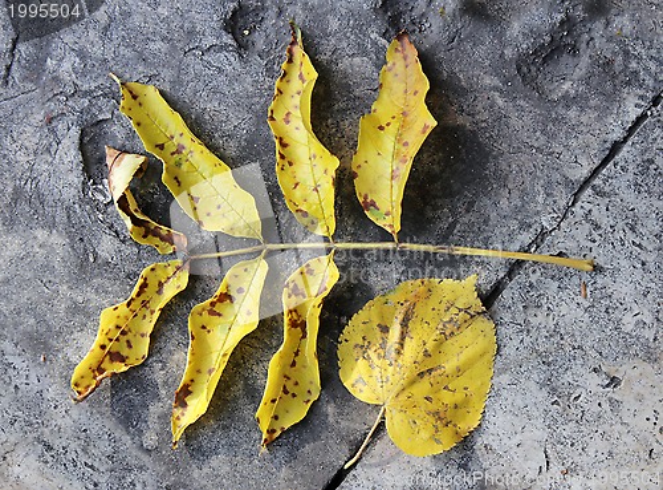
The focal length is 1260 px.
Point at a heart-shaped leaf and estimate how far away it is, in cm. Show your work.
Location: (422, 361)
Edge pixels: (418, 279), (427, 454)
Size in pixels = √((427 − 418)² + (454 − 279)²) = 175 px
Physical size ≈ 6.9 cm
Depth = focal length × physical size ÷ size in pixels = 1260 × 6.9 ÷ 175 = 49.7 cm
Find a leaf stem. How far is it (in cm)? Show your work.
Location: (409, 246)
Edge pixels: (190, 258), (592, 262)
Size in pixels = √((592 − 190)² + (262 − 258)²) = 402 px
Physical size ≈ 15.8 cm
Depth = focal length × physical size ÷ size in pixels = 1260 × 15.8 ÷ 402 = 49.5 cm
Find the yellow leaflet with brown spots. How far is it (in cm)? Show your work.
Location: (302, 144)
Edge pixels: (292, 24), (318, 234)
Size in pixels = √((318 − 292)² + (234 − 24)²) = 212 px
Physical size ≈ 8.2 cm
Depth = focal length × physical size ÷ size in pixels = 1260 × 8.2 ÷ 212 = 48.7 cm
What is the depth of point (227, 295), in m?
0.496
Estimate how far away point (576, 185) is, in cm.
49.9
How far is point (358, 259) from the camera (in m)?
0.510
